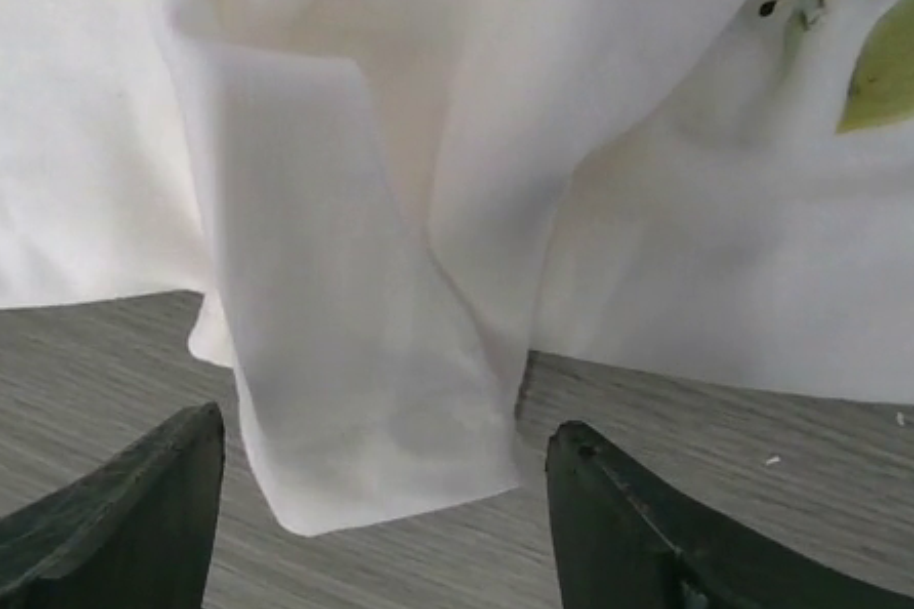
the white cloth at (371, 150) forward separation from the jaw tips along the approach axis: 2 centimeters
